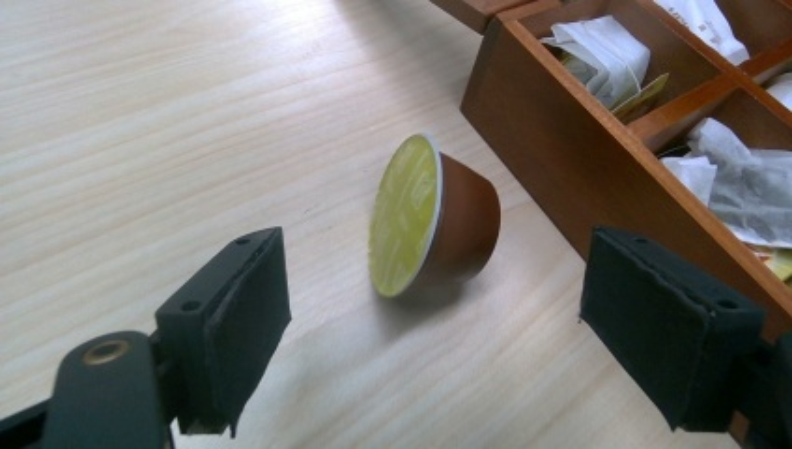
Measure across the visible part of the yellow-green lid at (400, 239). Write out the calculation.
Real size ≈ 5.2 cm
Endpoints: (390, 297), (420, 135)
Size in pixels = √((420 − 390)² + (297 − 135)²) = 165 px
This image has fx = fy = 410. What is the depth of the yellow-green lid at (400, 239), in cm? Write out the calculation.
Depth = focal length × real size ÷ size in pixels = 410 × 5.2 ÷ 165 = 12.9 cm
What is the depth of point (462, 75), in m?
0.203
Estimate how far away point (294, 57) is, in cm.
19.5
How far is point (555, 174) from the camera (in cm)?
15.6
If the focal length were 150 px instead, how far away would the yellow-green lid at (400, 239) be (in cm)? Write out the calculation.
Depth = focal length × real size ÷ size in pixels = 150 × 5.2 ÷ 165 = 4.7 cm
